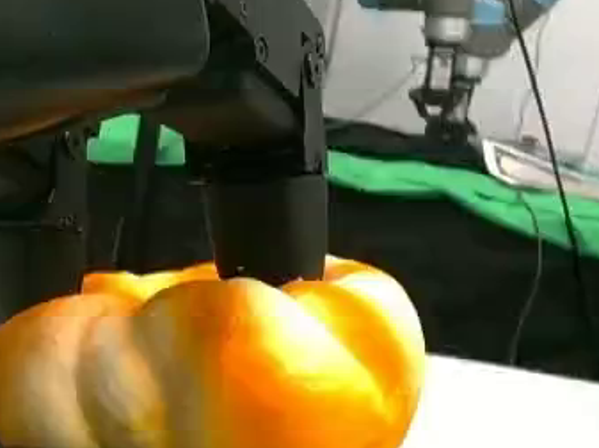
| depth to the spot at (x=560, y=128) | 207.8 centimetres. |
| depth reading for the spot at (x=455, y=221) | 77.6 centimetres. |
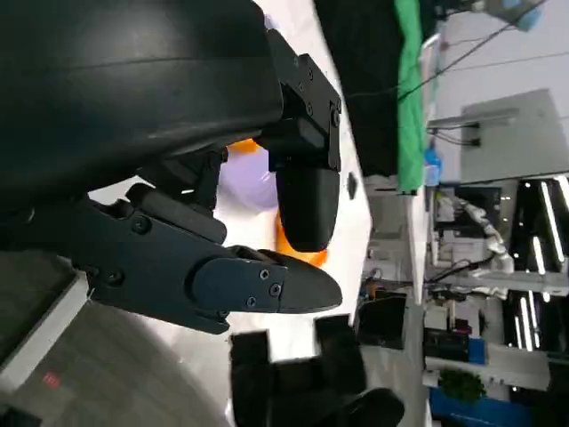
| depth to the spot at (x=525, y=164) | 133.5 centimetres. |
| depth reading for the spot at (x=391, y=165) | 105.2 centimetres. |
